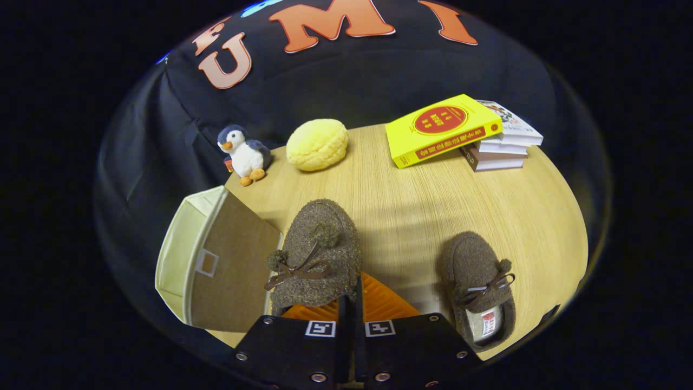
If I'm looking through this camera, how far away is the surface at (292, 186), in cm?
Estimated at 44.5 centimeters.
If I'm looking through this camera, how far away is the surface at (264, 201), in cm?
Estimated at 44.5 centimeters.
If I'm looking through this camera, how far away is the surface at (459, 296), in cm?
Estimated at 15.2 centimeters.
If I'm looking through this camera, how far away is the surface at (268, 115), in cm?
Estimated at 62.2 centimeters.
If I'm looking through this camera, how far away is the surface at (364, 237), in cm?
Estimated at 30.1 centimeters.
